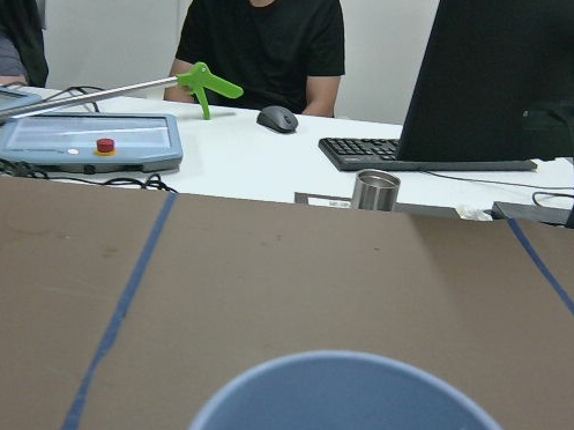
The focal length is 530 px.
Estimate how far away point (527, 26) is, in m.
0.638
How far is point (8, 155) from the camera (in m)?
0.822
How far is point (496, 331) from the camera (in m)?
0.451
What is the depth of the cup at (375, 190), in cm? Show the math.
True size: about 5.1 cm
Opposite edges: (355, 187), (396, 194)
Apparent size = sqrt((396 - 355)^2 + (194 - 187)^2) = 42 px
Depth = focal length * true size / apparent size = 530 * 5.1 / 42 = 64.4 cm
